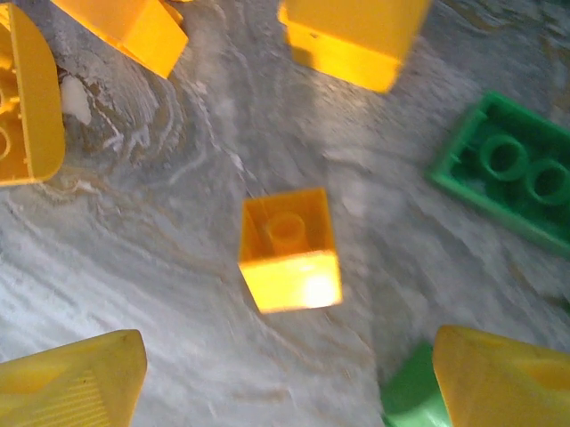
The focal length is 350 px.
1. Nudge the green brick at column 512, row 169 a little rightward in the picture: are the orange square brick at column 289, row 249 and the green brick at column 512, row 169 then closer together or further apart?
Further apart.
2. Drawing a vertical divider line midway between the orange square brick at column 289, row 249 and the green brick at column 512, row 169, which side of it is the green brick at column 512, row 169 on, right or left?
Right.
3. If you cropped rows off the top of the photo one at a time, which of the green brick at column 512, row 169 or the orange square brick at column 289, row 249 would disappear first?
The green brick.
